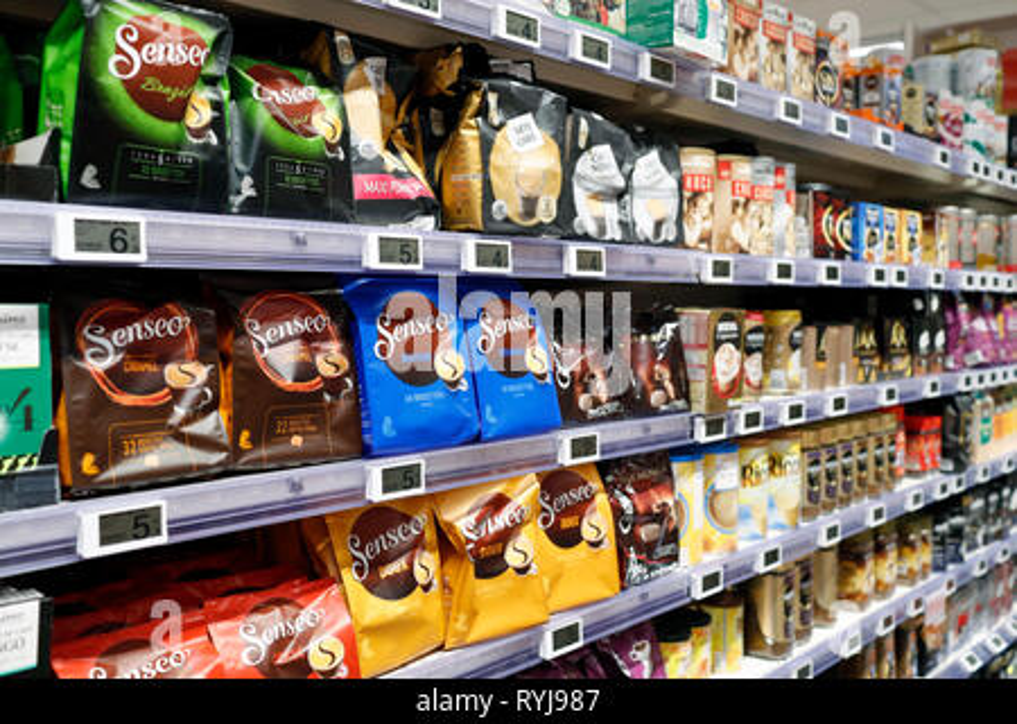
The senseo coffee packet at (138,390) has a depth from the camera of one hundred forty-one centimetres.
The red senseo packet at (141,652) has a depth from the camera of one hundred forty-two centimetres.
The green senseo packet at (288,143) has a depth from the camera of one hundred fifty-one centimetres.
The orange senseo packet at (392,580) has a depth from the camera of one hundred sixty-one centimetres.
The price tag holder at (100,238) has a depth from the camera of one hundred thirty-two centimetres.
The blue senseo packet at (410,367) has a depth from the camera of one hundred sixty-two centimetres.
